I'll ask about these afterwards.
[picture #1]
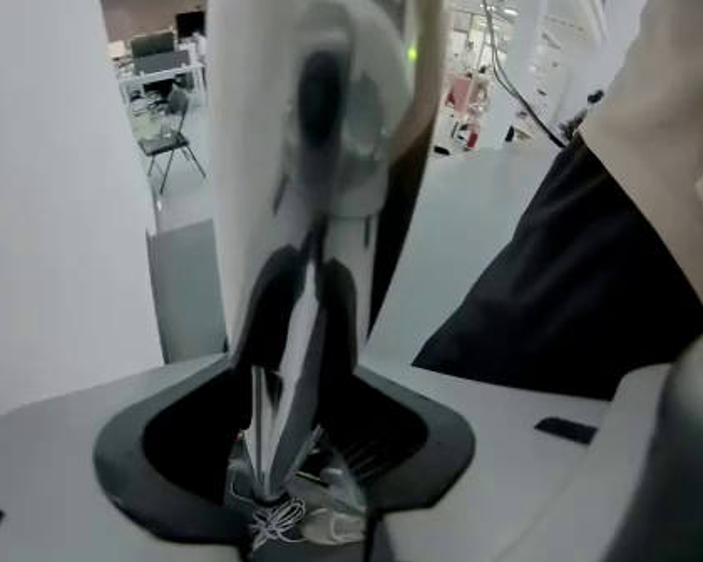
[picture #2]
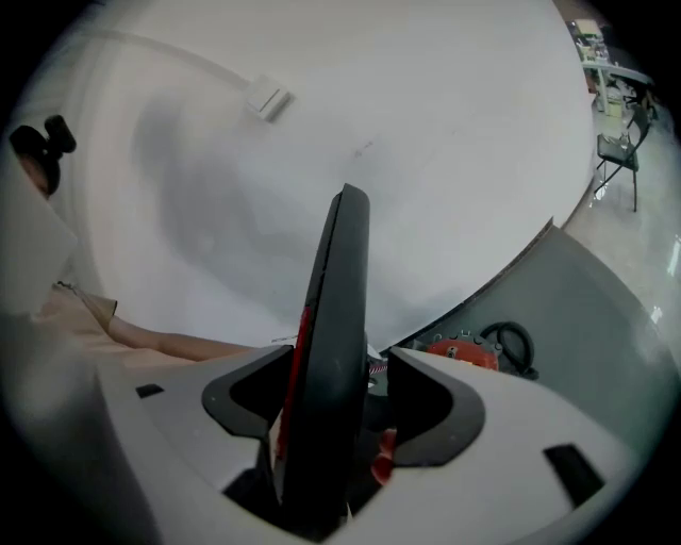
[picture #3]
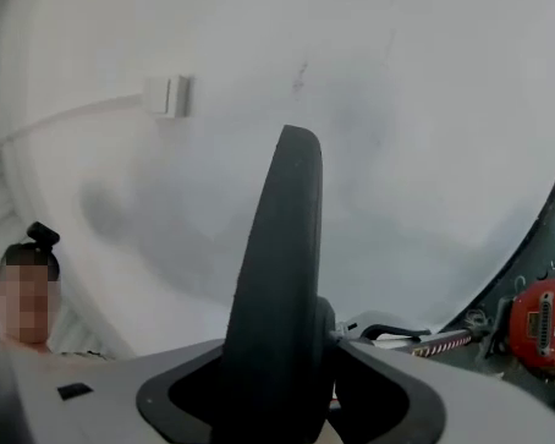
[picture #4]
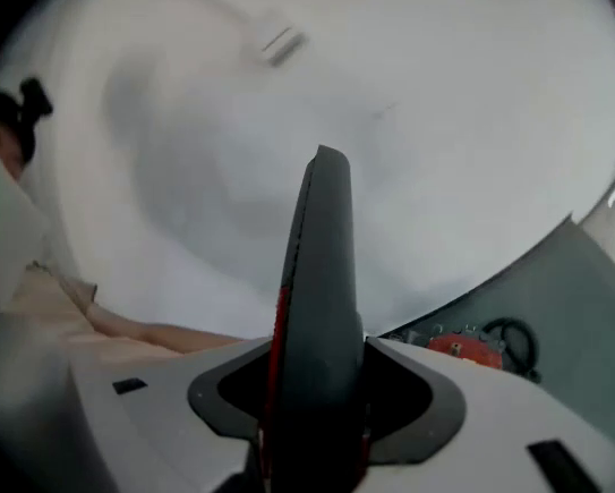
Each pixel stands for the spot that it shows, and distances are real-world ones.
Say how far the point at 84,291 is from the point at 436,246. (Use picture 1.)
1.80 m
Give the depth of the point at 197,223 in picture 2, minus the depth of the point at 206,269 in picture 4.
-0.22 m
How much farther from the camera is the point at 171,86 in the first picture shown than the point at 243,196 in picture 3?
2.10 m
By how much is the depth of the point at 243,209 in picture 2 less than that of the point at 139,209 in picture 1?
0.64 m
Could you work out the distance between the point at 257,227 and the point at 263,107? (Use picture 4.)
0.31 m
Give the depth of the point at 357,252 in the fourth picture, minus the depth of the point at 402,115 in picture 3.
0.25 m
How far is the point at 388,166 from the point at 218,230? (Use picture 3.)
0.45 m
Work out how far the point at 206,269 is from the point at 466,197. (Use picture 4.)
0.96 m
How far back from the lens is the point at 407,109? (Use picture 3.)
0.30 m
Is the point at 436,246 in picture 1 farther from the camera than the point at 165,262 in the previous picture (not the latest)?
yes
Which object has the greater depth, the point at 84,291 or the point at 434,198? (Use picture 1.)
the point at 434,198
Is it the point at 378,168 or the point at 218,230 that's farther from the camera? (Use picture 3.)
the point at 218,230
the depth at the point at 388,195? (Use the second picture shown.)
0.45 m
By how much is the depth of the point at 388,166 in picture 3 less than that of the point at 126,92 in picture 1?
1.61 m
